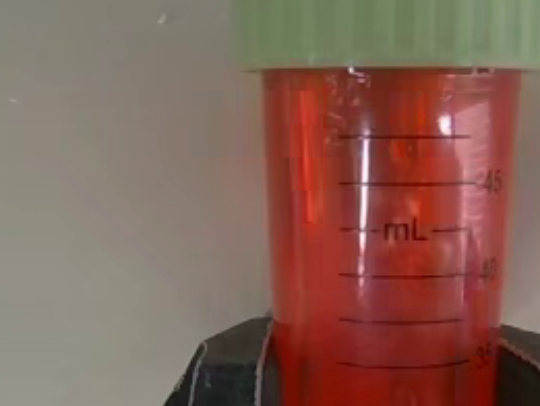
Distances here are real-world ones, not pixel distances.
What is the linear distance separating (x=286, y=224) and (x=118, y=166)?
0.033 metres

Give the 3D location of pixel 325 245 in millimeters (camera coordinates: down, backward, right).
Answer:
(4, -81, 6)

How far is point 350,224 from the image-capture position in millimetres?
79

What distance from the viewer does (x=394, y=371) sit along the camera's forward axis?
0.080 m

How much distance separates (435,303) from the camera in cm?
7.9

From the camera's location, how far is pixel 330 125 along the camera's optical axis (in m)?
0.079

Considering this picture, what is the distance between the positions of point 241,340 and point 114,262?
2.9 centimetres

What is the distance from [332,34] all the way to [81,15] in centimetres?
4.4

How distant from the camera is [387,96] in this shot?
0.253 ft

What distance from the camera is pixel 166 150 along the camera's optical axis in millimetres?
108

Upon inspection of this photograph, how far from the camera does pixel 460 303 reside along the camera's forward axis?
3.15 inches

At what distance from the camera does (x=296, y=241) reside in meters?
0.084

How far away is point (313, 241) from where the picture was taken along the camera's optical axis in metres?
0.082

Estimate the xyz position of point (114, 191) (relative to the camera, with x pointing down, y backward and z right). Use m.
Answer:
(-0.001, -0.110, -0.020)

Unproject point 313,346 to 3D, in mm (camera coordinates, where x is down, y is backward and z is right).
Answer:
(15, -84, 5)
